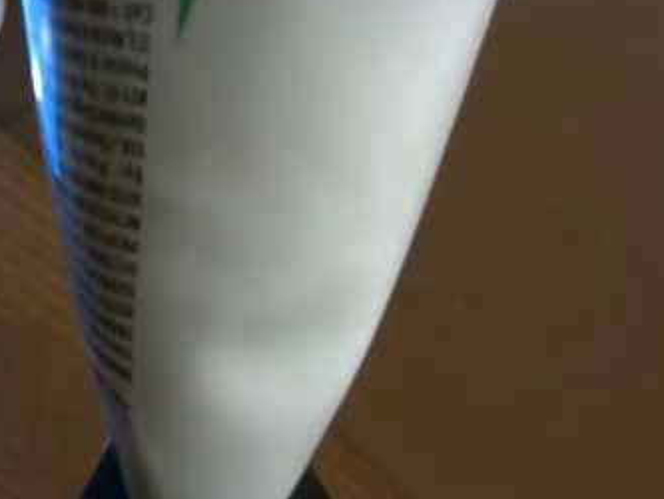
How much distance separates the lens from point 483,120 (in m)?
0.255

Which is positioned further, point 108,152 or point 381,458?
point 381,458

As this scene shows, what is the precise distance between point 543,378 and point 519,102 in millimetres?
184

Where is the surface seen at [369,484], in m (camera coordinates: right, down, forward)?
(0.021, 0.147, 0.429)

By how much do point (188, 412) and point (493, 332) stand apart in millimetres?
302

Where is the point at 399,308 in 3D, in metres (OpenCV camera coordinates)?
(0.032, 0.029, 0.340)

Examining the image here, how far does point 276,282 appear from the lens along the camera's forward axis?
0.064m

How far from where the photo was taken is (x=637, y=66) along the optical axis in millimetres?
238

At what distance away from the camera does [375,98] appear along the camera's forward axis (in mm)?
61

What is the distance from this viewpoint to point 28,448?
0.702 ft

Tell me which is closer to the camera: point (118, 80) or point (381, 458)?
point (118, 80)

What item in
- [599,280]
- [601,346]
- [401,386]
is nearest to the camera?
[599,280]

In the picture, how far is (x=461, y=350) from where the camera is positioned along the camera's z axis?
1.190 ft

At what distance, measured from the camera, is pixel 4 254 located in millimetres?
228

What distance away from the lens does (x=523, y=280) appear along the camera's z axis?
1.057ft

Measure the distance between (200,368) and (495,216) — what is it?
243 mm

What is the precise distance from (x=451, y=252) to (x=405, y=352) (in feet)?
0.264

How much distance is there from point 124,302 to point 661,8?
21.8 centimetres

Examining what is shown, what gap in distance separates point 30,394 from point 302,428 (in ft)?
0.607

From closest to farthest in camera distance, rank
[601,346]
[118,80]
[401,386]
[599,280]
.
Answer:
1. [118,80]
2. [599,280]
3. [601,346]
4. [401,386]

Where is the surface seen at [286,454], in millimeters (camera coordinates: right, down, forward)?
(-5, 22, 71)

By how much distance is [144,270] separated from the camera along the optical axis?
0.061 meters

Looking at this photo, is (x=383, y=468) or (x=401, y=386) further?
(x=383, y=468)
